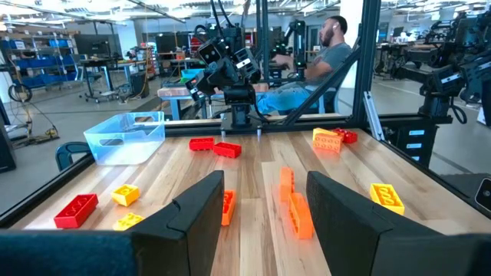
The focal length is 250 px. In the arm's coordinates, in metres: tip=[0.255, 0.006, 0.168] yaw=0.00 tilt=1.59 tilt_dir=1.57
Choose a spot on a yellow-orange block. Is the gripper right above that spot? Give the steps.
Yellow-orange block: at (384, 195)
Where the gripper would land: below the picture
Gap right in the picture ≈ 0.197 m
Gap up in the picture ≈ 0.240 m
Picture right, in the arm's axes = (cos(yaw), sin(yaw)) = (cos(0.00), sin(0.00)) = (1.000, 0.000)
Picture up, in the arm's axes = (-sin(yaw), cos(yaw)) = (0.000, 1.000)
Move = gap right × picture right + gap up × picture up = 0.197 × (1.000, 0.000) + 0.240 × (0.000, 1.000) = (0.197, 0.240) m
Goal = tip + move = (0.255, 0.006) + (0.197, 0.240) = (0.452, 0.246) m
Distance to move = √(0.197² + 0.240²) = 0.310 m
Lined up (within 0.02 m)? 0.310 ≥ 0.02, so no
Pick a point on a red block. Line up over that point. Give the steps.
Red block: at (70, 218)
Where the gripper would land: below the picture
Gap right in the picture ≈ -0.284 m
Gap up in the picture ≈ 0.214 m
Picture right, in the arm's axes = (cos(yaw), sin(yaw)) = (cos(0.00), sin(0.00)) = (1.000, 0.000)
Picture up, in the arm's axes = (-sin(yaw), cos(yaw)) = (0.000, 1.000)
Move = gap right × picture right + gap up × picture up = -0.284 × (1.000, 0.000) + 0.214 × (0.000, 1.000) = (-0.284, 0.214) m
Goal = tip + move = (0.255, 0.006) + (-0.284, 0.214) = (-0.029, 0.220) m
Distance to move = √((-0.284)² + 0.214²) = 0.356 m
Lined up already (within 0.02 m)? 0.356 ≥ 0.02, so no
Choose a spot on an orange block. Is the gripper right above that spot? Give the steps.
Orange block: at (299, 210)
Where the gripper would land: below the picture
Gap right in the picture ≈ 0.056 m
Gap up in the picture ≈ 0.204 m
Picture right, in the arm's axes = (cos(yaw), sin(yaw)) = (cos(0.00), sin(0.00)) = (1.000, 0.000)
Picture up, in the arm's axes = (-sin(yaw), cos(yaw)) = (0.000, 1.000)
Move = gap right × picture right + gap up × picture up = 0.056 × (1.000, 0.000) + 0.204 × (0.000, 1.000) = (0.056, 0.204) m
Goal = tip + move = (0.255, 0.006) + (0.056, 0.204) = (0.311, 0.210) m
Distance to move = √(0.056² + 0.204²) = 0.212 m
Lined up (within 0.02 m)? 0.212 ≥ 0.02, so no
